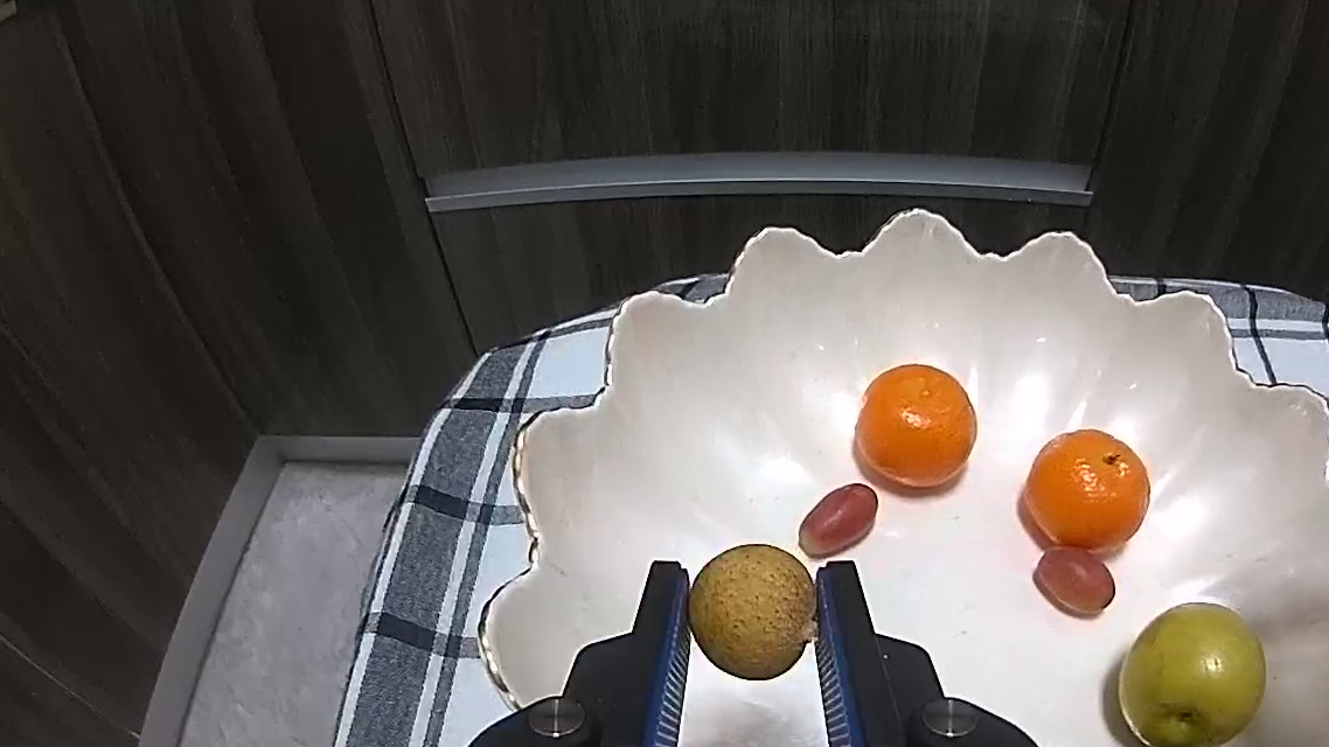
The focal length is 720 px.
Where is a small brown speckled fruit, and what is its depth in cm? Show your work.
Position in the image: (749, 600)
Edges: (752, 544), (752, 679)
Apparent size = 679 − 544 = 135 px
Physical size ≈ 2.3 cm
Distance from the camera = focal length × physical size ÷ apparent size = 720 × 2.3 ÷ 135 = 12.3 cm
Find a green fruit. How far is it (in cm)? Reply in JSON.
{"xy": [1190, 685], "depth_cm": 16.4}
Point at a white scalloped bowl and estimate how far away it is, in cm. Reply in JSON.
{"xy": [716, 432], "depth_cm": 25.6}
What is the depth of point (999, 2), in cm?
44.9
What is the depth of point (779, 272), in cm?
26.8
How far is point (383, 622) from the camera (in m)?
0.22
